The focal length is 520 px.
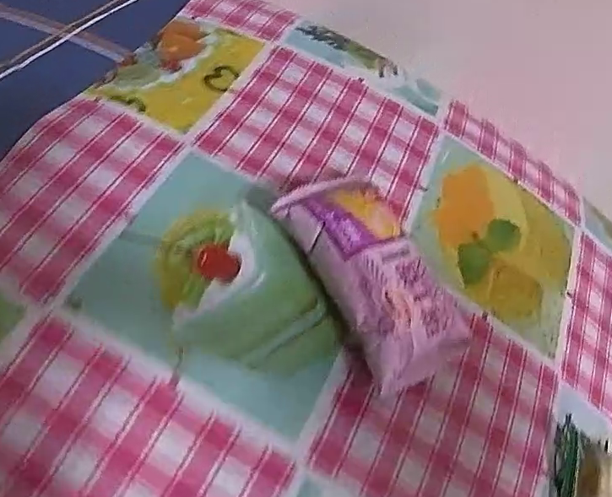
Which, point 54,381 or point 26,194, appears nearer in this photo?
point 54,381

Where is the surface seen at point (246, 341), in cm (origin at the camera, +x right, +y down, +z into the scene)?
(-2.5, 3.9, 21.7)

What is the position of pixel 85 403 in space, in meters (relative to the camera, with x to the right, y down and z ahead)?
(-0.083, 0.058, 0.177)

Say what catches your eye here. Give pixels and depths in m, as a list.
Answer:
- purple snack packet (376, 286): 0.217 m

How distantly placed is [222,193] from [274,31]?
162 mm

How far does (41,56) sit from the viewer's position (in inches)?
11.25

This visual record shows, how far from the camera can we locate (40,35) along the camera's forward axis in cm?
29.9

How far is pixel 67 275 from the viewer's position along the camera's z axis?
8.07 inches

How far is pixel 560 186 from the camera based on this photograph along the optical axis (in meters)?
0.362

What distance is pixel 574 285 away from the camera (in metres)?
0.316

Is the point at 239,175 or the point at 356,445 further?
the point at 239,175

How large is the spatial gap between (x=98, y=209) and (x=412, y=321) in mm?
149

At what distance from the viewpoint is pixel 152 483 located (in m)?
0.169

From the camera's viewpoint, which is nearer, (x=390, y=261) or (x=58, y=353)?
(x=58, y=353)

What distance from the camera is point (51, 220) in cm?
21.7

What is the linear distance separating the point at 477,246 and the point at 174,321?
0.186 metres

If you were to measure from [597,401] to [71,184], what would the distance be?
1.055 ft

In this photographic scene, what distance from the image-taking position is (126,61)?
303 mm
